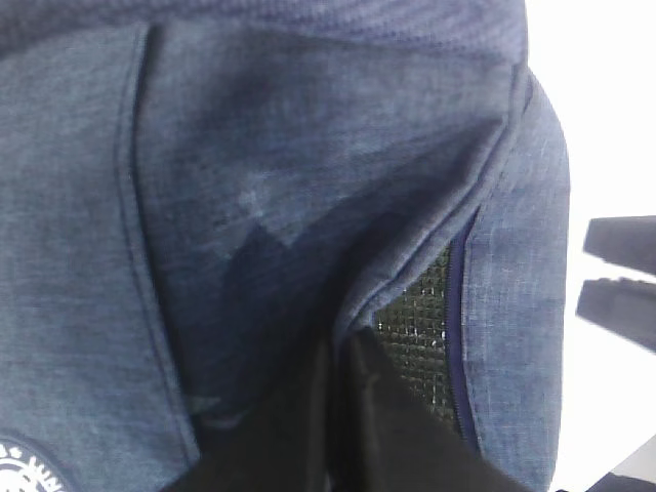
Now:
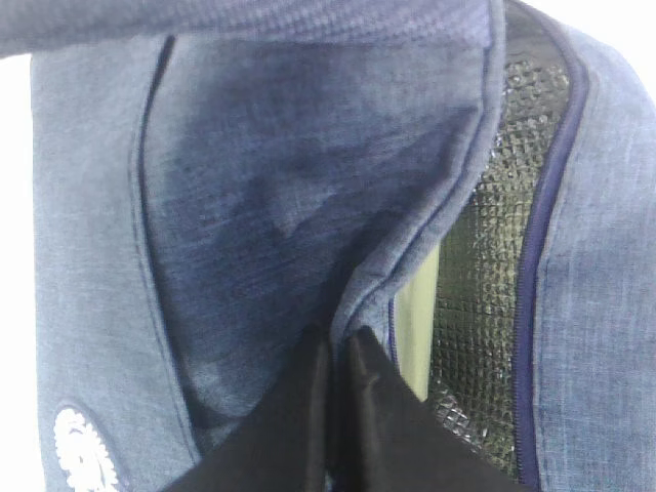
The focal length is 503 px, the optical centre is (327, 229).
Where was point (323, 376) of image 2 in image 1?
on the gripper
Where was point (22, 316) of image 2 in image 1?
out of view
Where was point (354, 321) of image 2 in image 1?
moved
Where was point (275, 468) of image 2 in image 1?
on the gripper
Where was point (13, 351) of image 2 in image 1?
out of view
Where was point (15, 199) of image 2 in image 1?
out of view
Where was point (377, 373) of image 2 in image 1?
on the gripper
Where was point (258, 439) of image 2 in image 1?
on the gripper
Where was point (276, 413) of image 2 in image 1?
on the gripper
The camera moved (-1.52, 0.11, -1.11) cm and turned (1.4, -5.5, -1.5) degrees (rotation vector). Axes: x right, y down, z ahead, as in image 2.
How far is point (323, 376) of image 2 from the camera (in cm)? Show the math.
Same point in image 1: it moves with the camera, so can't triangulate
Depth ≈ 9.5 cm
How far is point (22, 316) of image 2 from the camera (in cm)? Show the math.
Same point in image 1: out of view, so can't triangulate
Depth ≈ 20.4 cm
